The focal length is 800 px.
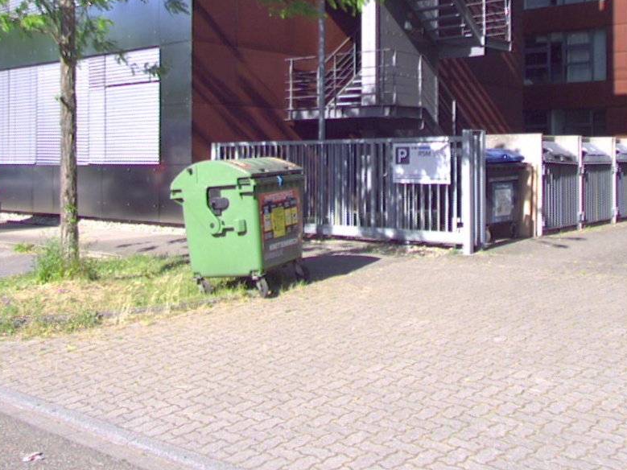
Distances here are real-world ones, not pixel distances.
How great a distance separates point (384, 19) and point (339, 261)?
7.50m

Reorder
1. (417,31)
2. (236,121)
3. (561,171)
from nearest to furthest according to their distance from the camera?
1. (561,171)
2. (236,121)
3. (417,31)

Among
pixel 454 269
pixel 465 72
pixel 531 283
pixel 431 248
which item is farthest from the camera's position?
pixel 465 72

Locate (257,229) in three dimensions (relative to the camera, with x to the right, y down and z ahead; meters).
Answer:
(-0.56, -0.05, 8.23)

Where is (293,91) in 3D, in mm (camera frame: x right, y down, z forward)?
(-415, -2890, 16423)

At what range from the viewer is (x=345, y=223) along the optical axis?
12.9 m

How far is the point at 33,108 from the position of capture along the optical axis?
59.5 feet

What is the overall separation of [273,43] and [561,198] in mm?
6382

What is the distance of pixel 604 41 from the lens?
107 feet

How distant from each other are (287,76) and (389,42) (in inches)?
88.8

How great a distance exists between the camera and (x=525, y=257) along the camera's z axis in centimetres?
1097

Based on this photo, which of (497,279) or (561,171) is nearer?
(497,279)

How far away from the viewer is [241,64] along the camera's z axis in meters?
15.4

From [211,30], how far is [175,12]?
3215 mm

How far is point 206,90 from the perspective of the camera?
1484cm

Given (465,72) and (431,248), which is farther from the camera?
(465,72)

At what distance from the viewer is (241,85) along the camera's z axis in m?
15.5

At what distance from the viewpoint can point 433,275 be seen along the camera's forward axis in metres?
9.66

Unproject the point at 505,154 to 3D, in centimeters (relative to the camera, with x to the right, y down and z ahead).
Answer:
(307, -125, 1278)

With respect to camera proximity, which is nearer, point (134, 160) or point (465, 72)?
point (134, 160)

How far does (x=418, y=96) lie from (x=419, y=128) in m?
0.61

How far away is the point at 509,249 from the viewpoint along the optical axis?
12.0 m

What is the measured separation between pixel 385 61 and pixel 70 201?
9366 mm
